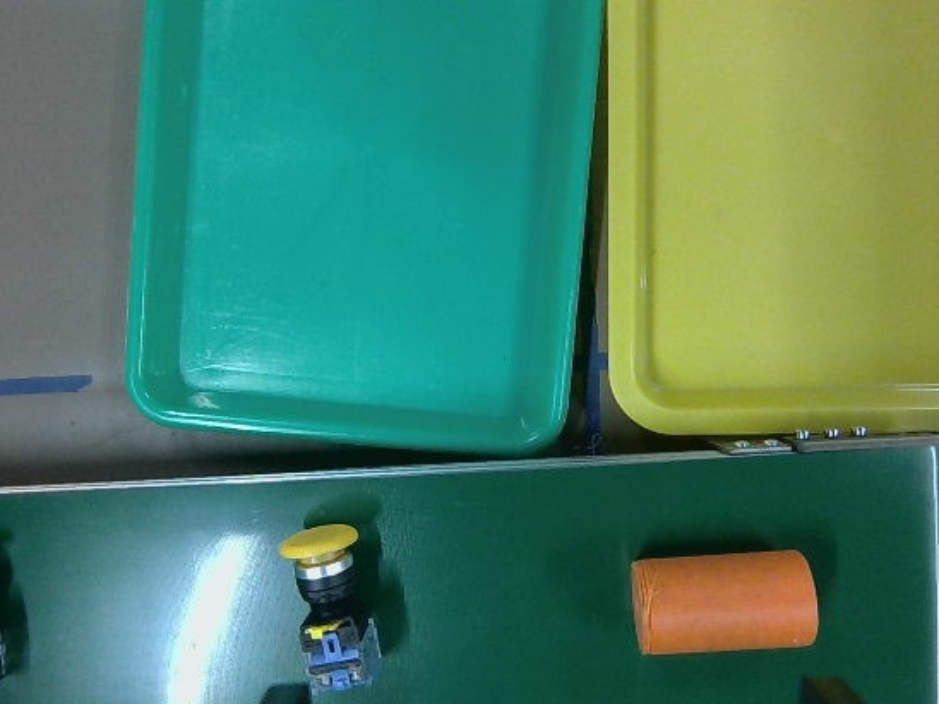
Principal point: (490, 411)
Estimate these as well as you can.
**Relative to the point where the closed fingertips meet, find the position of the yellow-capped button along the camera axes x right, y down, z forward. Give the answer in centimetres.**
(-9.9, 0.9, 23.1)

